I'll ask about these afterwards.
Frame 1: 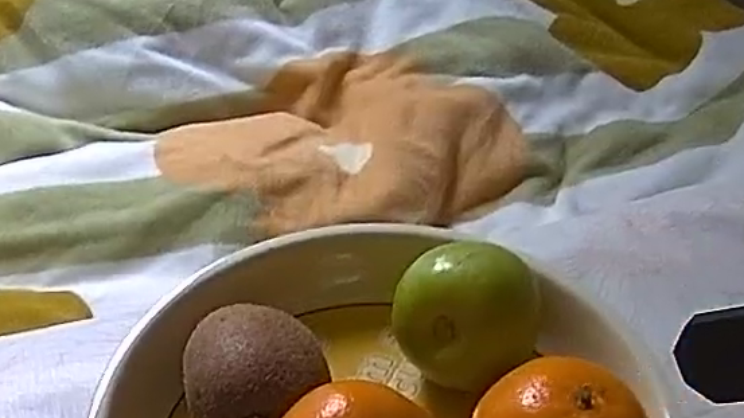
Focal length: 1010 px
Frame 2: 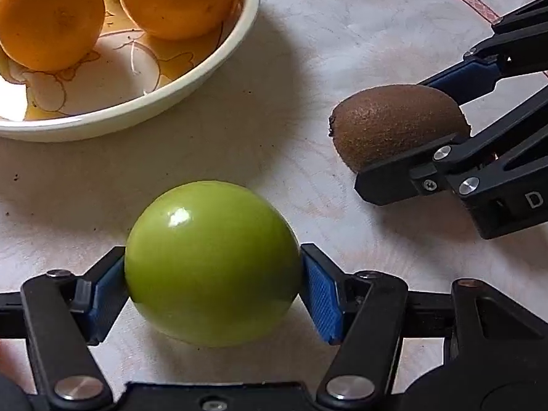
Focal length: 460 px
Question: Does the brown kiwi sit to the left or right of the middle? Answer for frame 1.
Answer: left

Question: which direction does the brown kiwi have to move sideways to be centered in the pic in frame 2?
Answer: left

